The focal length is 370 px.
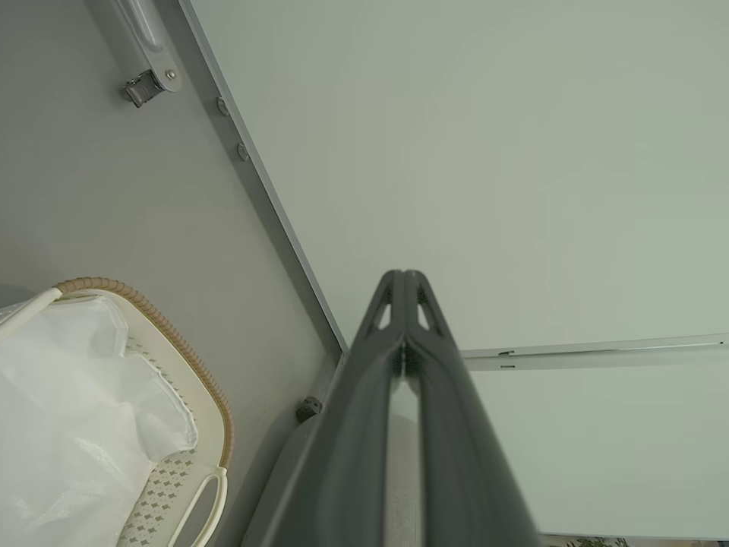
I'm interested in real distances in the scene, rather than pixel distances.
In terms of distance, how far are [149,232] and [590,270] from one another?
0.785m

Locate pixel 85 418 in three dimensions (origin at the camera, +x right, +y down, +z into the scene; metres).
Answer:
(-0.313, 0.164, 0.430)

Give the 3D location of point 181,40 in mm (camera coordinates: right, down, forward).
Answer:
(-322, -411, 647)

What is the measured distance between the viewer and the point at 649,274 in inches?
26.22

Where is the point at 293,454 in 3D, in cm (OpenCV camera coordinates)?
(-13.5, 35.0, 73.2)

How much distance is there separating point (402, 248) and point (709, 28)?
22.83 inches

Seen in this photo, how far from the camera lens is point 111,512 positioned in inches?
16.55

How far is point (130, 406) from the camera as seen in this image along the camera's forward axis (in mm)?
475

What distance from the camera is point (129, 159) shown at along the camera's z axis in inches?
22.01

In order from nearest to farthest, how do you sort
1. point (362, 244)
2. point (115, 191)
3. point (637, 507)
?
point (115, 191), point (362, 244), point (637, 507)

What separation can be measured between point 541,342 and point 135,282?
31.75 inches

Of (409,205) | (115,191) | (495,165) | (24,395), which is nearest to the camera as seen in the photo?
(24,395)

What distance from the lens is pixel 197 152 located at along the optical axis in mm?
684

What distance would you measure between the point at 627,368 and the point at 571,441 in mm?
327

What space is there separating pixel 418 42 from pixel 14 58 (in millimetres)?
518

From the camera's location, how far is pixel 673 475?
100.7 centimetres

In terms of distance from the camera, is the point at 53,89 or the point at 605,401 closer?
the point at 53,89

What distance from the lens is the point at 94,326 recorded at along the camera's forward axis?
39.9 cm

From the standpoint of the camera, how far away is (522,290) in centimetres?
76.2

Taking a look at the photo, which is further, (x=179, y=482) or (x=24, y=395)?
(x=179, y=482)

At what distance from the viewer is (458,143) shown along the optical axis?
61.5 centimetres

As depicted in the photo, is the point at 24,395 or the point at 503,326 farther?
the point at 503,326

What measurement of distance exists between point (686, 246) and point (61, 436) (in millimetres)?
955
